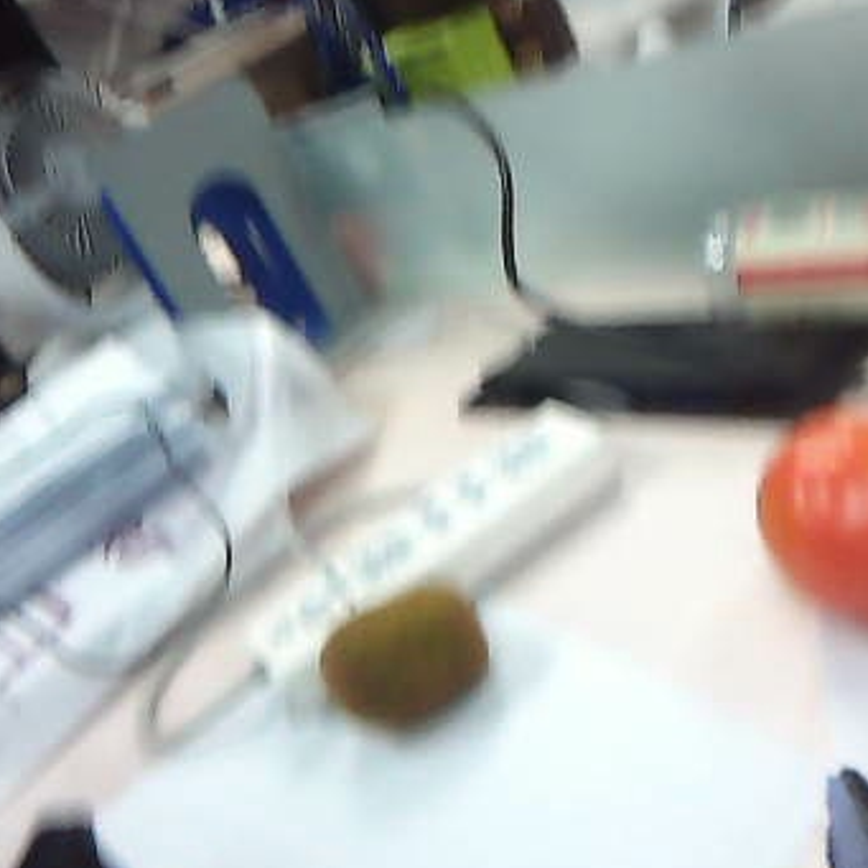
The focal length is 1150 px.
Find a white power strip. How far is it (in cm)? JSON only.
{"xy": [551, 469], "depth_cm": 56.3}
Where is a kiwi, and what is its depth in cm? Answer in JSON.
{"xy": [403, 660], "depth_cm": 47.4}
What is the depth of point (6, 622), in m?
0.696
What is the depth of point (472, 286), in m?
0.913
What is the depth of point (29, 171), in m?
1.006
